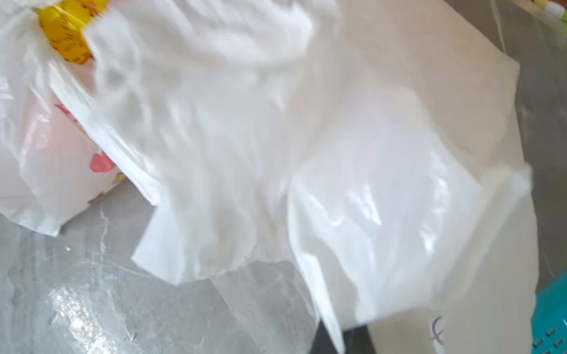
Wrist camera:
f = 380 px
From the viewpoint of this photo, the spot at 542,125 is 370 millimeters away.
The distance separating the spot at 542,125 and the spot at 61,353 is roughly 514 millimeters.
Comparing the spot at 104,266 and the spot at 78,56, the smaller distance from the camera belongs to the spot at 78,56.
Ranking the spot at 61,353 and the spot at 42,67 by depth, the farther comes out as the spot at 61,353.
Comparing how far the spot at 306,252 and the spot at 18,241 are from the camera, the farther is the spot at 18,241.
